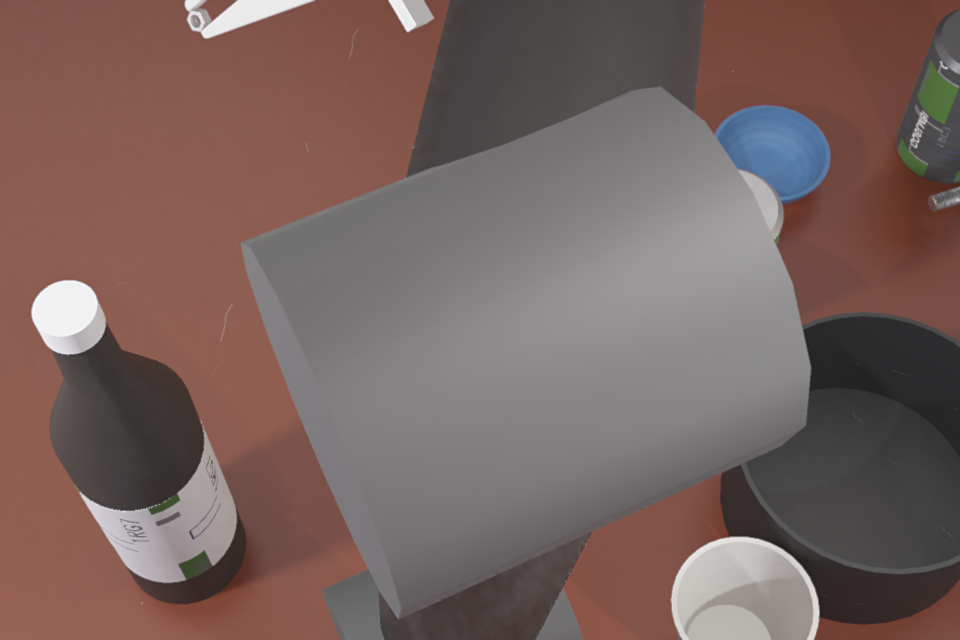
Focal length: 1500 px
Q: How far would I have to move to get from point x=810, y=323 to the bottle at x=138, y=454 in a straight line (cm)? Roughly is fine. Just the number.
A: 41
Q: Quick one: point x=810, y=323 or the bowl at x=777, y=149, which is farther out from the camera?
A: bowl at x=777, y=149
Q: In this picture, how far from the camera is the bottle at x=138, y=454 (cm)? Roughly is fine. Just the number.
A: 77
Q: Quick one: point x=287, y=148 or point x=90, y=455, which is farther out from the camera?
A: point x=287, y=148
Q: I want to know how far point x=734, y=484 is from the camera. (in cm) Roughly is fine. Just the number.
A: 90
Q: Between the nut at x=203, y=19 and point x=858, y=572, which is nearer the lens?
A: nut at x=203, y=19
